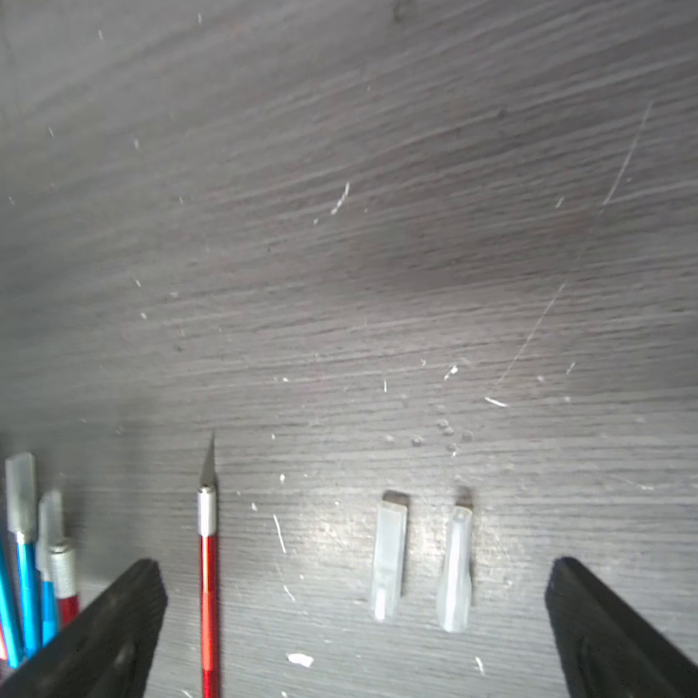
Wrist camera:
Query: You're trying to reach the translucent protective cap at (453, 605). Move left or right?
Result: Pretty sure it's right.
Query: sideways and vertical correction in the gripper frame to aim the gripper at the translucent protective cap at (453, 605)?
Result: To center the translucent protective cap at (453, 605) on the tool axis, the gripper moves 0.032 metres right and 0.064 metres down.
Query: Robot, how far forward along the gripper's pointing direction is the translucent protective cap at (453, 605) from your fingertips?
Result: The translucent protective cap at (453, 605) is 0.035 metres ahead.
